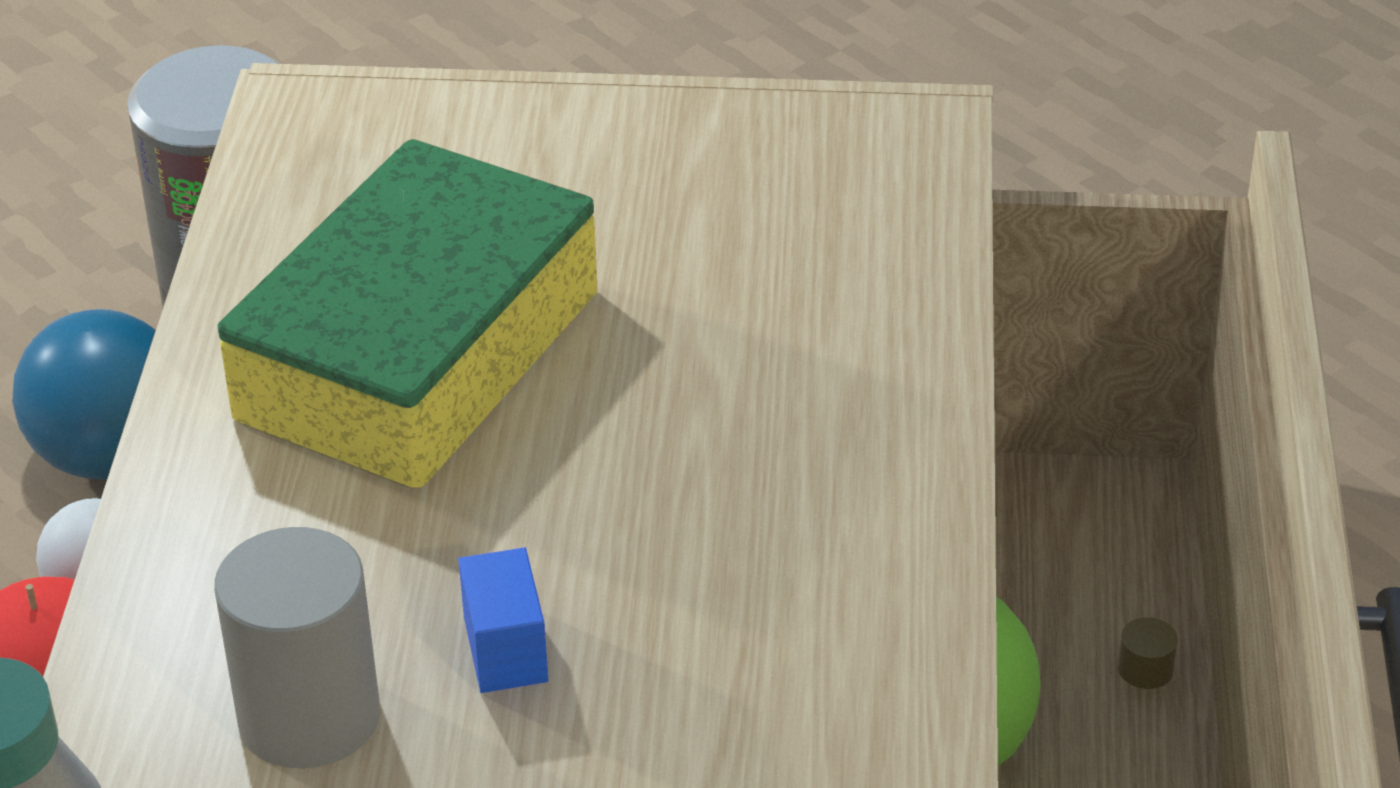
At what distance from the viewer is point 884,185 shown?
1014 millimetres

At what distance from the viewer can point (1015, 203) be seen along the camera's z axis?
3.501ft

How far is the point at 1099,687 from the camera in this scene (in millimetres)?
1053

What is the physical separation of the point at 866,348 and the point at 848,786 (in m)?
0.187

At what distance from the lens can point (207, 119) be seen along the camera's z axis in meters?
1.131

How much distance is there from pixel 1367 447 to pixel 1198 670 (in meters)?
0.155

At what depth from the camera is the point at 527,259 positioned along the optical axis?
0.921 m

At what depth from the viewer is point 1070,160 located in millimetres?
1307

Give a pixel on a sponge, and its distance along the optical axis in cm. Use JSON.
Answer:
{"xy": [410, 311], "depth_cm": 90.3}

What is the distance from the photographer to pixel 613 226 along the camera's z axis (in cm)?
99.8

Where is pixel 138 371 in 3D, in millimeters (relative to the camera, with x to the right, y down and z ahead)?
(-216, -9, 1119)

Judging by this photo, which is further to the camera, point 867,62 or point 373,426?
point 867,62

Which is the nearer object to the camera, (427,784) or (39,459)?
(427,784)

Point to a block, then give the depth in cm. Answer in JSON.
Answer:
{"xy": [503, 620], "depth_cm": 82.2}

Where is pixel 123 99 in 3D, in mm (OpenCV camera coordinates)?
(-267, -136, 1351)

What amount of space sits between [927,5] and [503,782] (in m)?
0.680

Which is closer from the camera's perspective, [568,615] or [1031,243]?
[568,615]

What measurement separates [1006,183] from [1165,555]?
24.9 cm

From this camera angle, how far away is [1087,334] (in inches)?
43.53
